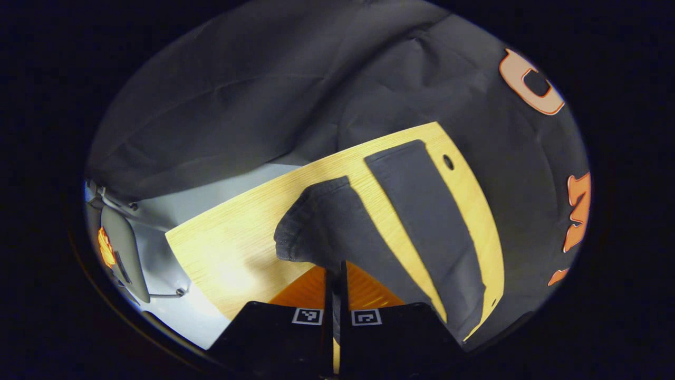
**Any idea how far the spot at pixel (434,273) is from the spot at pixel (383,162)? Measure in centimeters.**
It's about 28.6 centimeters.

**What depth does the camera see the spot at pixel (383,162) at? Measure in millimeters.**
Maybe 320 millimeters.

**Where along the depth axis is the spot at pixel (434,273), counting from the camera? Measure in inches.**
Roughly 10.7 inches from the viewpoint.

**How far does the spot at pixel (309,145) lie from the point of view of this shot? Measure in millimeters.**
957 millimeters, roughly.

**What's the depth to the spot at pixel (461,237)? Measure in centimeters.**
Its depth is about 33.0 centimeters.

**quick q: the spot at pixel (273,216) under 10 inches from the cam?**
yes

